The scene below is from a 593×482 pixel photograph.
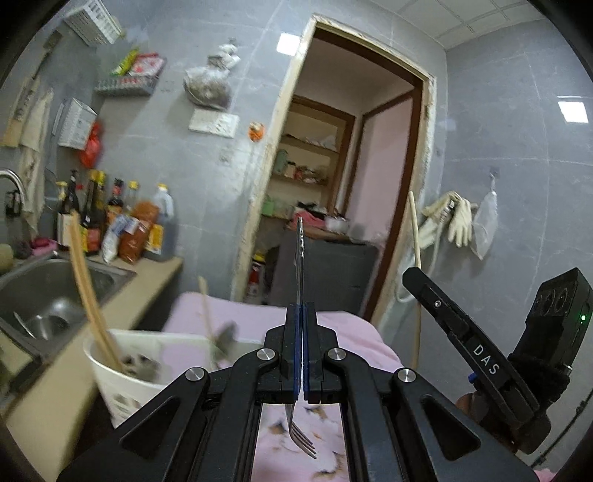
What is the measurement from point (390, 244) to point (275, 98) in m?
0.858

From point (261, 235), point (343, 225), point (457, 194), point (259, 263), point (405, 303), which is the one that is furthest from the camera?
point (261, 235)

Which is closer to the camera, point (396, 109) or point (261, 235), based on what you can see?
point (396, 109)

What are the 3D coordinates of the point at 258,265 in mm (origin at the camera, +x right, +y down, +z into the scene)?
(-325, 129, 1890)

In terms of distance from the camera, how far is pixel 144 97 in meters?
0.573

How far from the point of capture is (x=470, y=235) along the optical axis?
2.342 feet

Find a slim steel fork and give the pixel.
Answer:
(300, 267)

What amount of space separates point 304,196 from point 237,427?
2.209 metres

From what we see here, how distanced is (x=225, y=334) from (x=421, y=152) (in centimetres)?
115.0

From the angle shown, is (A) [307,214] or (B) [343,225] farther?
(A) [307,214]

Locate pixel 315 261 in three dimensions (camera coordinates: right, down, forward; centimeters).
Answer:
(10.4, 6.7, 129.7)

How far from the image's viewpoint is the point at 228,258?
81.4cm

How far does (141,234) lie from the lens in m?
0.588

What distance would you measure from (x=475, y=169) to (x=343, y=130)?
1.561 metres

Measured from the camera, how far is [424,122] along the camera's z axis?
35.66 inches

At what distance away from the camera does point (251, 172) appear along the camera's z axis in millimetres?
766

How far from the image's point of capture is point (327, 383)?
0.227 ft

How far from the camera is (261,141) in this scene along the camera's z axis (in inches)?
29.38
